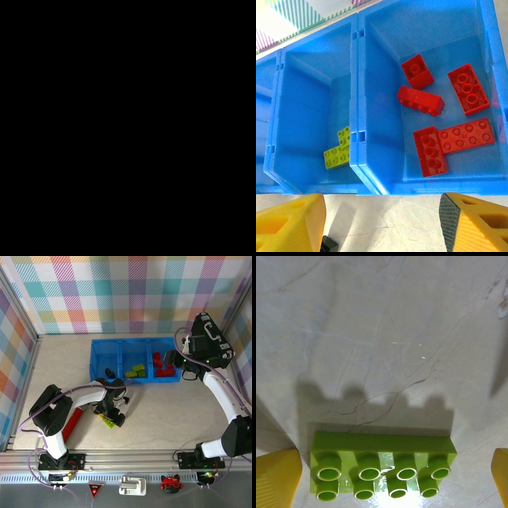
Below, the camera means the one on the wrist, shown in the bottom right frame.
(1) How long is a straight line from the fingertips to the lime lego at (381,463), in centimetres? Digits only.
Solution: 0.7
